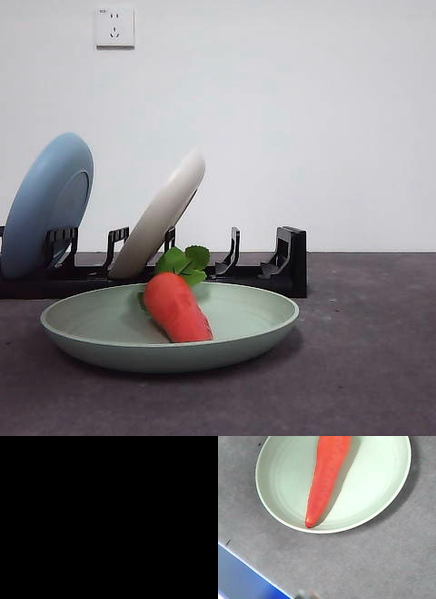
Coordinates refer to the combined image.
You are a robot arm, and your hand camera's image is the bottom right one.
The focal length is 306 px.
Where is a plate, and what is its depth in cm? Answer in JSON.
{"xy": [376, 469], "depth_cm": 40.0}
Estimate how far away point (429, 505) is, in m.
0.365
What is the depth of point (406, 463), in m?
0.369
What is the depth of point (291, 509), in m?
0.414
